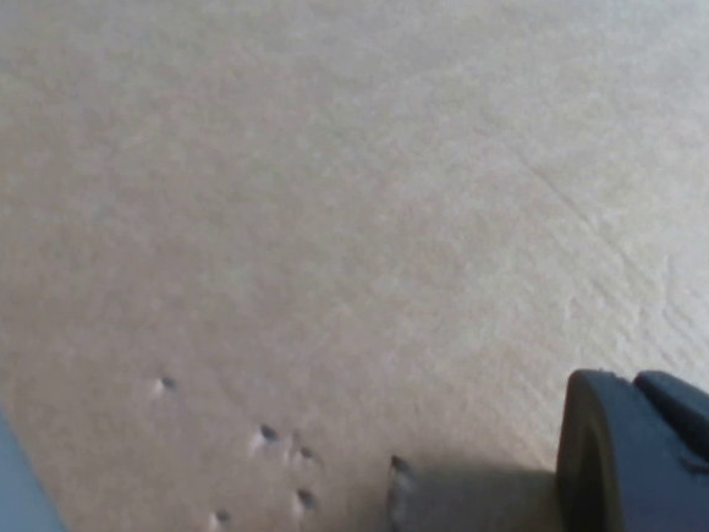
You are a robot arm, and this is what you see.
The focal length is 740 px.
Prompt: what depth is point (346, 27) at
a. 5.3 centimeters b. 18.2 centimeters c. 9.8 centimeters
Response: b.

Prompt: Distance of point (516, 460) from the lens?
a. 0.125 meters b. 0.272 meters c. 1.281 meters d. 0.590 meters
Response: a.

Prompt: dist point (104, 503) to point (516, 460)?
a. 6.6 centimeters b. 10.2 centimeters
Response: a.

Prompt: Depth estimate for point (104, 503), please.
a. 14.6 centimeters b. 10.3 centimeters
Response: b.

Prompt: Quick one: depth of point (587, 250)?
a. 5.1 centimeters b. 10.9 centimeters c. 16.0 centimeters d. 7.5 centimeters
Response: c.

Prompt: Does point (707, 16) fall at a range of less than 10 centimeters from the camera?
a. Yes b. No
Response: b.

